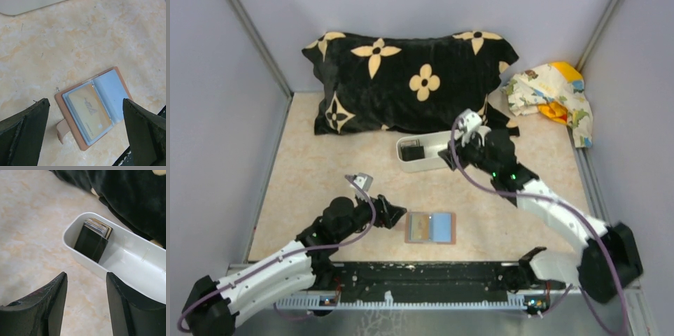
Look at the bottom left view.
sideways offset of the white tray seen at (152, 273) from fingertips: 14.7 cm right
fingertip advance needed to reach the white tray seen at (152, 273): 10.9 cm
